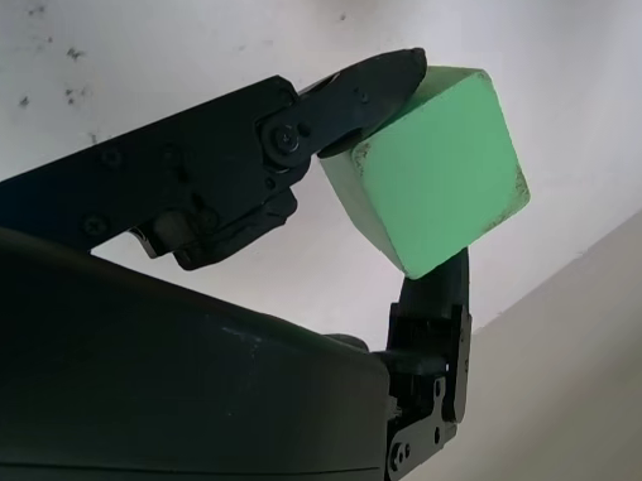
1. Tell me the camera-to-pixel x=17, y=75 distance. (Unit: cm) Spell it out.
Twenty-two centimetres
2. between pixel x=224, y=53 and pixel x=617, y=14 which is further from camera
Pixel x=617, y=14
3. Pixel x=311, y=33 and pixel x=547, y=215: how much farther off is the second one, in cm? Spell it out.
Thirty-three centimetres
